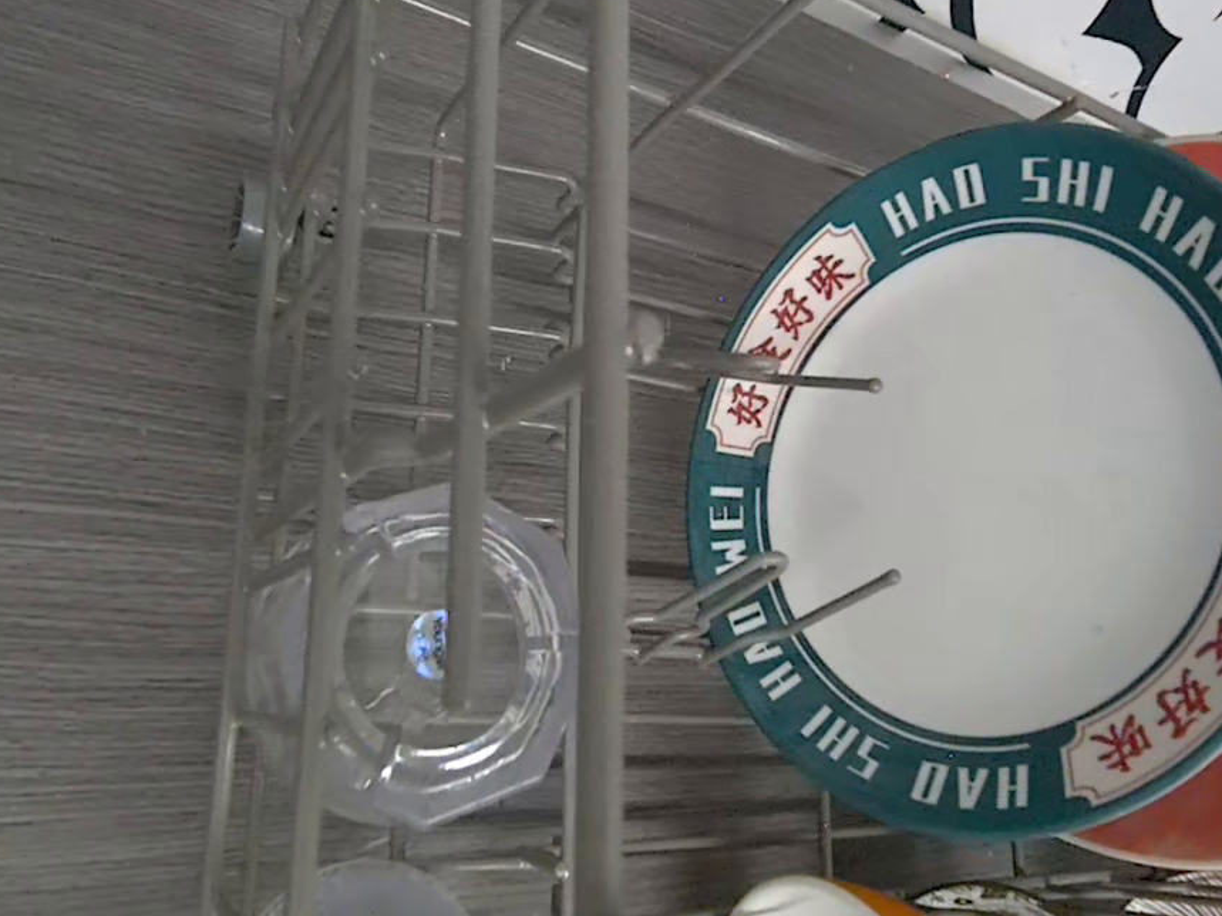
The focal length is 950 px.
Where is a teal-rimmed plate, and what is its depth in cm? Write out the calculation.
Pixel: (1096, 467)
Opposite edges: (971, 835), (1068, 127)
Span in the image = √((1068 - 971)² + (835 - 127)²) = 715 px
Actual span ≈ 19.1 cm
Depth = focal length × actual span / span in the image = 950 × 19.1 / 715 = 25.4 cm
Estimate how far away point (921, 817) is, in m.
0.275
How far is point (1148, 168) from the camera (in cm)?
26.4
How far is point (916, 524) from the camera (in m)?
0.303
